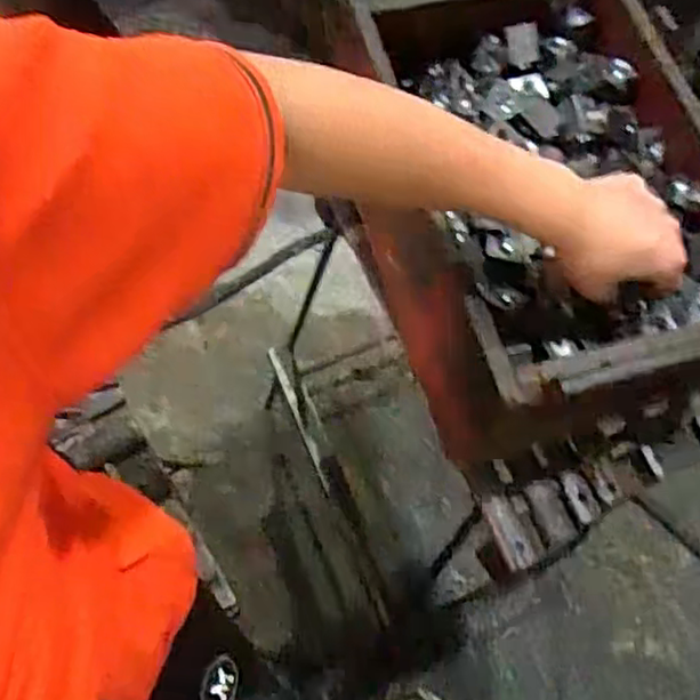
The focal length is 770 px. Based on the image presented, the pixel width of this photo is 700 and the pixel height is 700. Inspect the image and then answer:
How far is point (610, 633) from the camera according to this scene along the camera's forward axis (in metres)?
1.304

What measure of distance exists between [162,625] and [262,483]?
2.697 feet

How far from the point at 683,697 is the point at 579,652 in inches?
6.74

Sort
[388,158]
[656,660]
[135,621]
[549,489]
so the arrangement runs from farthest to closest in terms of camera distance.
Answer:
[656,660] → [549,489] → [135,621] → [388,158]

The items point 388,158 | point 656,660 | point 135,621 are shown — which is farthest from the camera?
point 656,660

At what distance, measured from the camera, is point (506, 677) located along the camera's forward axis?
1.249 m

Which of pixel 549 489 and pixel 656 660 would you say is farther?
pixel 656 660

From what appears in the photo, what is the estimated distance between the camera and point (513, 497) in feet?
2.094

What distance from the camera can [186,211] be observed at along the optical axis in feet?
0.964

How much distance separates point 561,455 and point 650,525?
0.789 m

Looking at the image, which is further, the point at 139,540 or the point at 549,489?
the point at 549,489

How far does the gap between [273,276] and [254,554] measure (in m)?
0.522

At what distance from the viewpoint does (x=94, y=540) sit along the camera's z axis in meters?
0.443

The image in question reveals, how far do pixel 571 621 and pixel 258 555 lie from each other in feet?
1.726

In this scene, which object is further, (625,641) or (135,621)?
(625,641)

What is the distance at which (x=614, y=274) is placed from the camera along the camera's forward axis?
0.489m

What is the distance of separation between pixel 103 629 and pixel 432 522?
2.825 feet

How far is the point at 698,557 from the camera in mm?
1335

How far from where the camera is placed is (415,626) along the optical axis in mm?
1230

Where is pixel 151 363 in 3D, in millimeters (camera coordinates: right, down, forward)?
(-364, 23, 1392)

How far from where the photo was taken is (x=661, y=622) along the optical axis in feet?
4.285

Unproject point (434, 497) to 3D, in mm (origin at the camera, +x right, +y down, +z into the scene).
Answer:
(138, 241, 1286)

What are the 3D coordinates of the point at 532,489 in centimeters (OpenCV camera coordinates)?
(14.8, 11.3, 63.6)
